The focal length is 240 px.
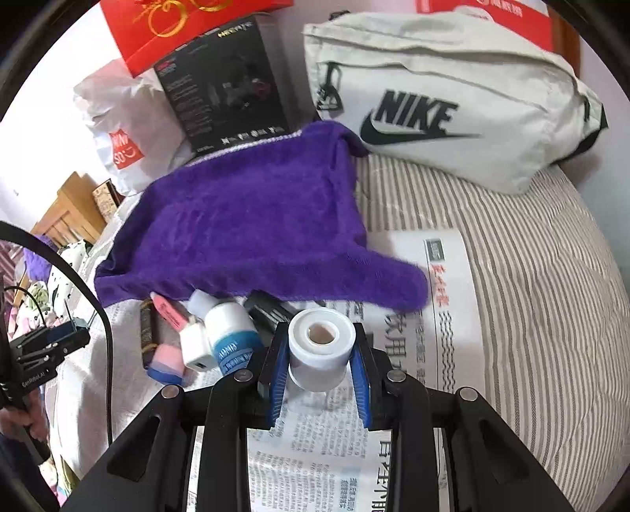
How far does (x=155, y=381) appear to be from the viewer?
0.167 m

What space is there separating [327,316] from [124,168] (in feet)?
1.673

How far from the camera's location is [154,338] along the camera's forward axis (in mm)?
189

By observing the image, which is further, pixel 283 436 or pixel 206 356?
pixel 206 356

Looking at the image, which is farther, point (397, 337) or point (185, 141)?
point (185, 141)

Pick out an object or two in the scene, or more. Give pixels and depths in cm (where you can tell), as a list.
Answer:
- white charger block [195, 347]: 15.5 cm
- bare striped bedding [531, 275]
- Nike bag [452, 91]: 16.4 cm
- white roll [321, 348]: 9.7 cm

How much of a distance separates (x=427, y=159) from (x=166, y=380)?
13.35 inches

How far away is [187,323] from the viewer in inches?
7.31

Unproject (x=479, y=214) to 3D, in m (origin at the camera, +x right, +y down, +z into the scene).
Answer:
(0.161, -0.054, 0.203)

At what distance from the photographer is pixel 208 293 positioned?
19.9 centimetres

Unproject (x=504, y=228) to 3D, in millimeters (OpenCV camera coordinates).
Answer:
(184, -39, 188)

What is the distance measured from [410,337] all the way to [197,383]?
0.169 metres

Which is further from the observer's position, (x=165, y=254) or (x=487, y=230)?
(x=165, y=254)

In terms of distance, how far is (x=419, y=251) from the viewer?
186 millimetres

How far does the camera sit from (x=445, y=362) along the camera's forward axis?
137mm

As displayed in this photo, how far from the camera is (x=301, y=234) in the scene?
0.737 ft

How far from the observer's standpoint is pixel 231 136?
38.2 cm

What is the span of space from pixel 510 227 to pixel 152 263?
41.2 centimetres
